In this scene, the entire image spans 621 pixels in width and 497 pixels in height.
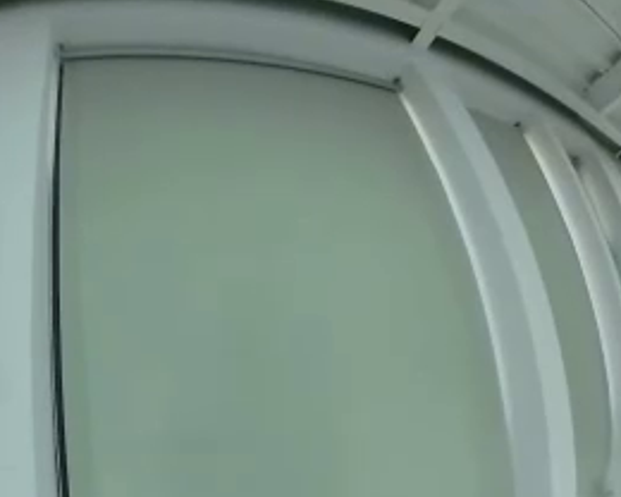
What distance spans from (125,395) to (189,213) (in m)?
0.621

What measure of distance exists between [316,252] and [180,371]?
2.039 feet

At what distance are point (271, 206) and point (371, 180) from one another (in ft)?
1.627

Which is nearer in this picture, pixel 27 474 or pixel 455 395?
pixel 27 474

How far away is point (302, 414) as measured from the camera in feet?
3.302

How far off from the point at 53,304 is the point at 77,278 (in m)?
0.108

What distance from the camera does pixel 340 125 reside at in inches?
66.86

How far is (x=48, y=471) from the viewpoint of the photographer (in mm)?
563

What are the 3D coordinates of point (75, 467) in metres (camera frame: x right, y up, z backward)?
(-0.562, -0.544, -0.651)

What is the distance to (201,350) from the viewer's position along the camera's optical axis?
0.959 m

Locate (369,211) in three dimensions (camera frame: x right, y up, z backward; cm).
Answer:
(22.2, 14.1, -150.5)

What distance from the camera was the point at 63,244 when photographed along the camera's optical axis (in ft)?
3.029

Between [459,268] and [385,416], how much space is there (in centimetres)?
73.7

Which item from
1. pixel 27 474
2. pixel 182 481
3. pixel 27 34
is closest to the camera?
pixel 27 474

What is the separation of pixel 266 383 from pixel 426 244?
0.902m

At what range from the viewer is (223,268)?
1.111 metres

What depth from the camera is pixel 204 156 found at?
4.259 feet

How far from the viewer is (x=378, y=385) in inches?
46.07

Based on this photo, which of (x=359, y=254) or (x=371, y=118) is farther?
(x=371, y=118)

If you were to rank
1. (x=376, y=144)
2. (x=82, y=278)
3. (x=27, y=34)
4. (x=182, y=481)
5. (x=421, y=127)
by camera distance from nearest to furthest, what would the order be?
(x=182, y=481)
(x=82, y=278)
(x=27, y=34)
(x=376, y=144)
(x=421, y=127)

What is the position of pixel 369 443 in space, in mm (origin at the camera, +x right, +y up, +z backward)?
(218, -575, -1067)

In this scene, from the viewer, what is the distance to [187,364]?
921mm

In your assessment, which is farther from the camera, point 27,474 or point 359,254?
point 359,254
